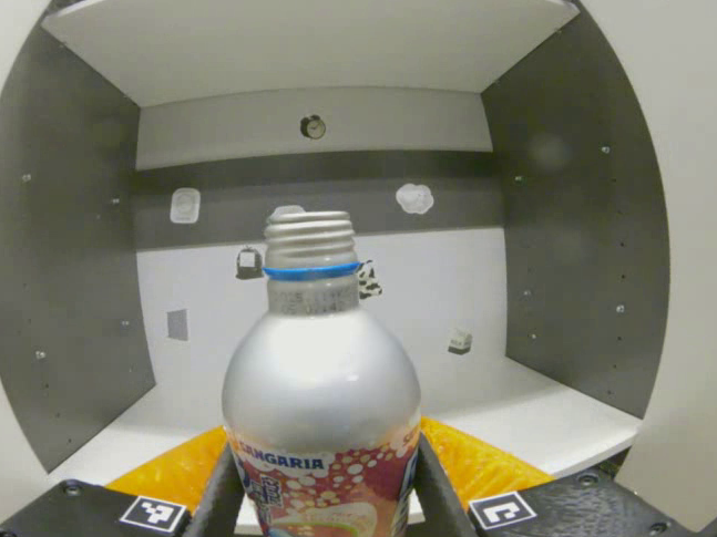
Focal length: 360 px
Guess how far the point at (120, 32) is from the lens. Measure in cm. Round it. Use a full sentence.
From the look of it, the point at (120, 32) is 19 centimeters from the camera.
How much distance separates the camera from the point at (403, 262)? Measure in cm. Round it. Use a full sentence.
From the look of it, the point at (403, 262) is 42 centimeters from the camera.
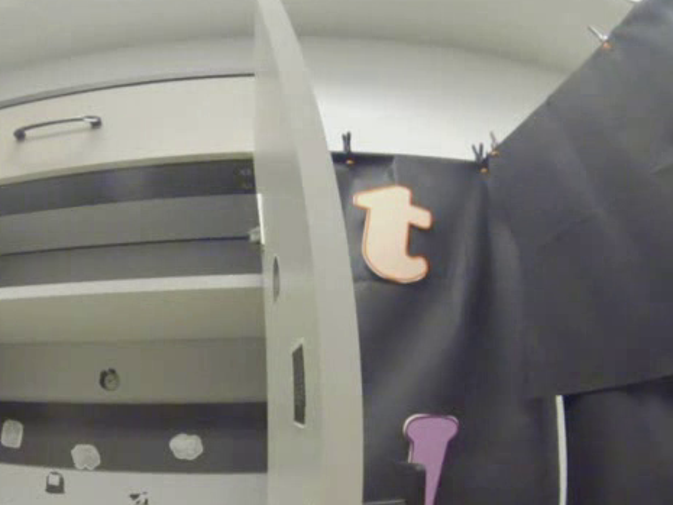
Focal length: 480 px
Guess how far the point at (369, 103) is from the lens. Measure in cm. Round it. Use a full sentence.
From the look of it, the point at (369, 103) is 177 centimeters from the camera.
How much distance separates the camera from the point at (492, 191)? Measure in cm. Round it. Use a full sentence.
From the look of it, the point at (492, 191) is 116 centimeters from the camera.
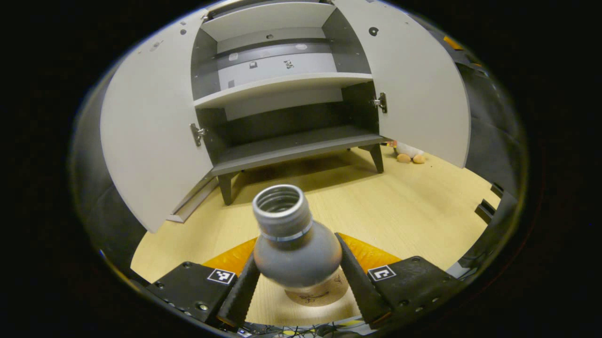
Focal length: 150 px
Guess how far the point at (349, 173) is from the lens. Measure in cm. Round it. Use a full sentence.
From the look of it, the point at (349, 173) is 42 centimeters from the camera.
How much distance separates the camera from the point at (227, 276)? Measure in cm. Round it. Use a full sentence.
From the look of it, the point at (227, 276) is 6 centimeters from the camera.
